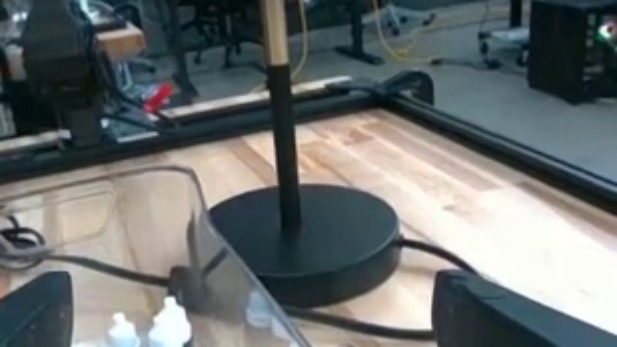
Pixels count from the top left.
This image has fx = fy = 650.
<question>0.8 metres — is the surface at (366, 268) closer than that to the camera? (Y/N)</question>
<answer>Y</answer>
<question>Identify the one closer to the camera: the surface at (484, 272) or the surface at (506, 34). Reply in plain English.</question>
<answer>The surface at (484, 272) is in front.</answer>
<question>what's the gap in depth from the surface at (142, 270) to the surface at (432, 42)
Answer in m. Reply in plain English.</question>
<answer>About 4.04 metres further away.</answer>
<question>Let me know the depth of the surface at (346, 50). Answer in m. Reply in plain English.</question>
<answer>Somewhere near 4.30 metres.</answer>
